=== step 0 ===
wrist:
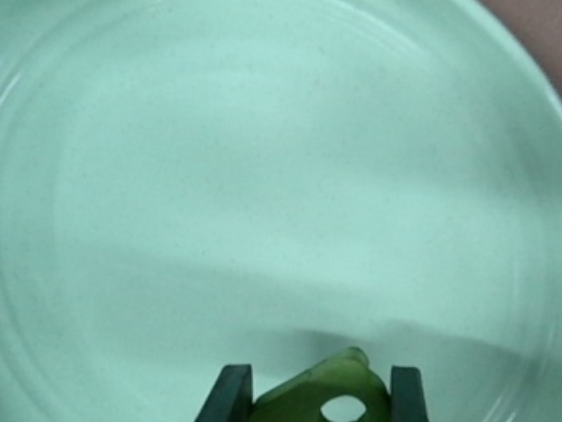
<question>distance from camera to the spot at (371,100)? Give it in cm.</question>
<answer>16.3 cm</answer>
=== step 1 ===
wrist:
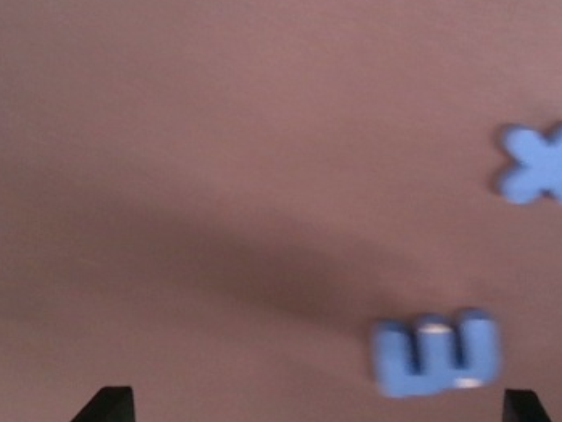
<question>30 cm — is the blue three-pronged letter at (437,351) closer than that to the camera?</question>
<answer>Yes</answer>
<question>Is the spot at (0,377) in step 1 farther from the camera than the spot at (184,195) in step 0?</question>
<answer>Yes</answer>
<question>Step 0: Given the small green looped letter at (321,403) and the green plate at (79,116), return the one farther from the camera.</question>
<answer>The green plate</answer>
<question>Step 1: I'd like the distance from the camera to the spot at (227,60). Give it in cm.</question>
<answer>17.8 cm</answer>
